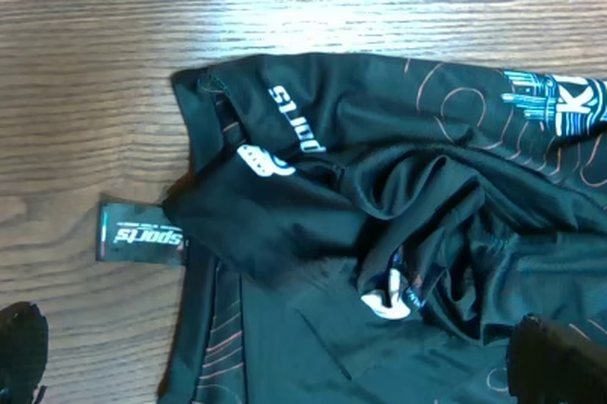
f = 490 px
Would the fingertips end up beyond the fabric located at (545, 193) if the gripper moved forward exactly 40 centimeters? yes
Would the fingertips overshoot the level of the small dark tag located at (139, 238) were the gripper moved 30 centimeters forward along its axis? yes
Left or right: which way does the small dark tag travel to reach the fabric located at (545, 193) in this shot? right
